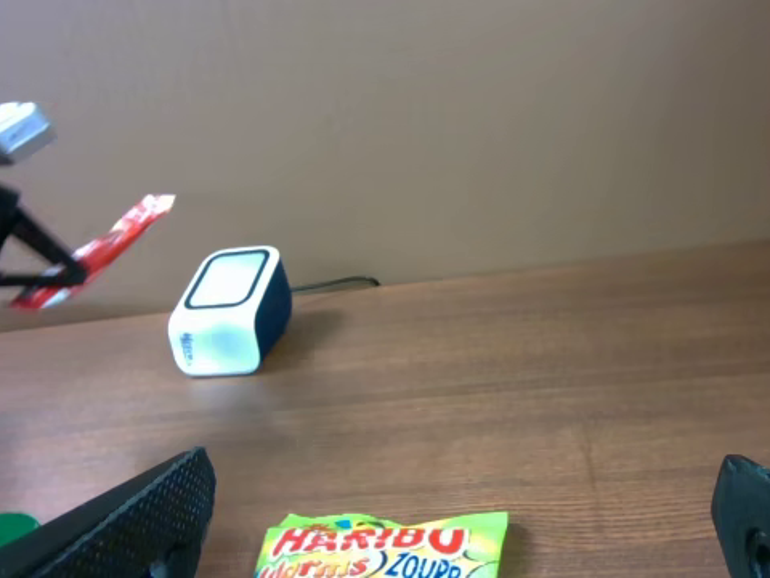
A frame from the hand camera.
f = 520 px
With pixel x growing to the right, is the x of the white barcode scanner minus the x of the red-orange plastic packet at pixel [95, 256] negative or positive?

positive

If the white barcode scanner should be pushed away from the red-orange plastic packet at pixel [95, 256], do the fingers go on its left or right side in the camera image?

left

